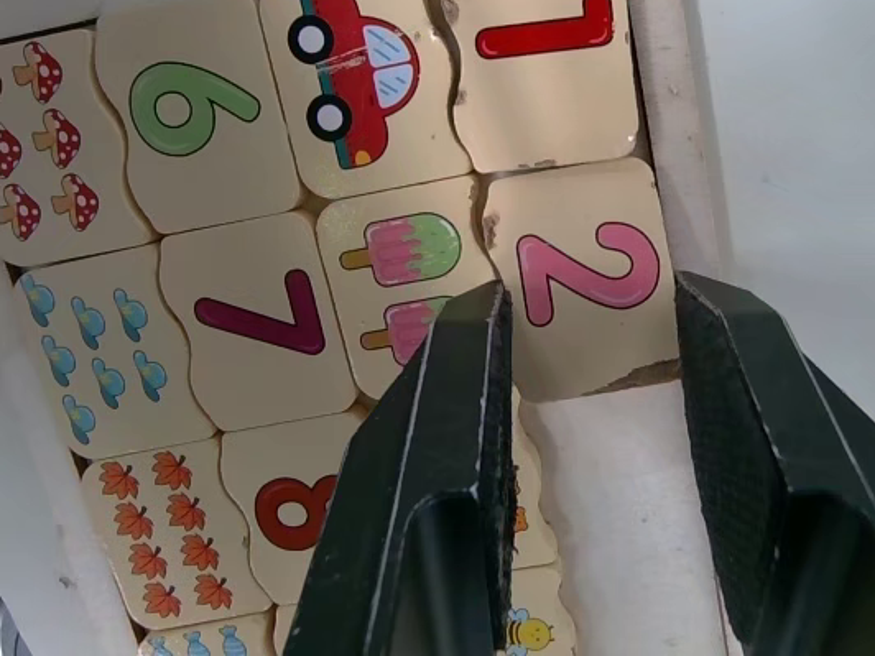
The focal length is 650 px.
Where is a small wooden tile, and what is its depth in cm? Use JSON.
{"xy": [535, 5], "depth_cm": 9.9}
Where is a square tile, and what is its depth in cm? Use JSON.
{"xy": [583, 229], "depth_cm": 10.4}
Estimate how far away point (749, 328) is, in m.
0.077
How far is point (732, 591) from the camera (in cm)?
7.4
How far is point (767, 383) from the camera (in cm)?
6.9
